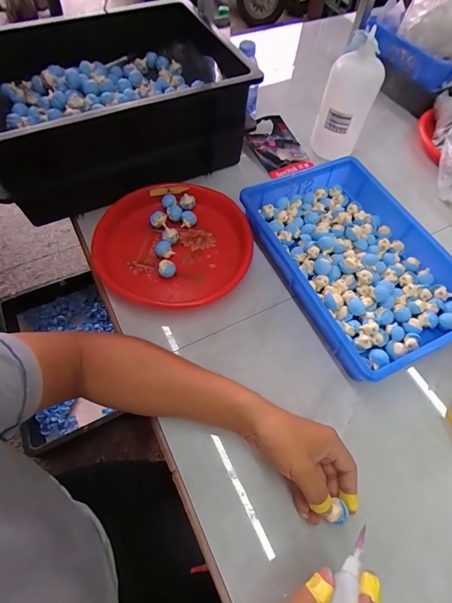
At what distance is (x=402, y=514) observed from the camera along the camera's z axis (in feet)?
1.313

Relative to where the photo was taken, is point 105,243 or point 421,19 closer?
point 105,243

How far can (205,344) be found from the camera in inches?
19.34

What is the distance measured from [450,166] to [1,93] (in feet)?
2.666

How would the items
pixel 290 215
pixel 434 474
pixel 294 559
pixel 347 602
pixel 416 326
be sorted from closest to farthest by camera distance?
pixel 347 602 < pixel 294 559 < pixel 434 474 < pixel 416 326 < pixel 290 215

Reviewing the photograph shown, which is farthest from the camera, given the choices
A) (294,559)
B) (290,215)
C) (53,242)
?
(53,242)

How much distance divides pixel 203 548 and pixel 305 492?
143 mm

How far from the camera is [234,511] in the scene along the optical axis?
1.299 feet

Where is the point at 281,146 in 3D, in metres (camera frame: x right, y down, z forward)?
(0.114, -0.318, 0.685)

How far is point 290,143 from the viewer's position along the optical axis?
69.6 centimetres

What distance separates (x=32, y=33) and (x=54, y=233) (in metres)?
0.966

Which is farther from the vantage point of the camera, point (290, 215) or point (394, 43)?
point (394, 43)

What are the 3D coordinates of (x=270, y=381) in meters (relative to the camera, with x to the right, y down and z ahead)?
(0.064, 0.114, 0.473)

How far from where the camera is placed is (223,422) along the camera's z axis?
393mm

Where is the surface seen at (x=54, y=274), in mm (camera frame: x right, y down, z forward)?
(-696, -111, 1345)

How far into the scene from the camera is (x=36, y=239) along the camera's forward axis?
1405mm

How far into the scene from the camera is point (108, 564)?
1.406ft

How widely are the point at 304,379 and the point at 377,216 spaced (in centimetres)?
32.5

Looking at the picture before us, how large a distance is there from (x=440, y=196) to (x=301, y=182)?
28.4cm

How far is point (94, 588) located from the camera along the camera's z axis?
386 millimetres

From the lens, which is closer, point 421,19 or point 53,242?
point 421,19

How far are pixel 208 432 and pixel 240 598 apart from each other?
6.74 inches

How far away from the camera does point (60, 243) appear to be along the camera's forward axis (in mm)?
1409
